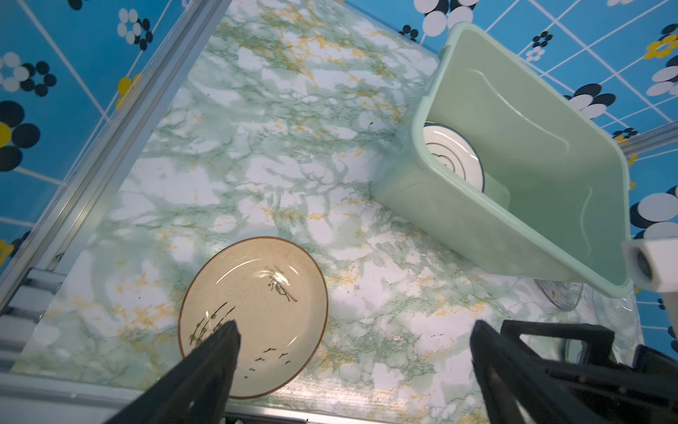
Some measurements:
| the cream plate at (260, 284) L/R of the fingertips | left |
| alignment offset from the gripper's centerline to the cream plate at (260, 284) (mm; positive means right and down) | (-128, 165) |
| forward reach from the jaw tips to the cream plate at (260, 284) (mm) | 187 |
